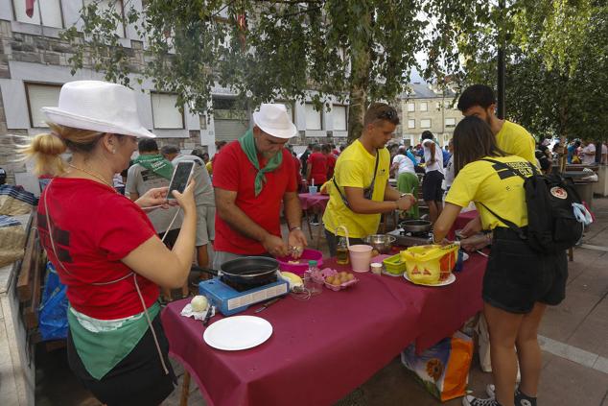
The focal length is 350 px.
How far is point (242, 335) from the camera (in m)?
1.56
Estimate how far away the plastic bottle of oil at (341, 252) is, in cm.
244.3
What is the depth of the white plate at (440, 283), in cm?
214.9
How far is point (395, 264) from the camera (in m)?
2.26
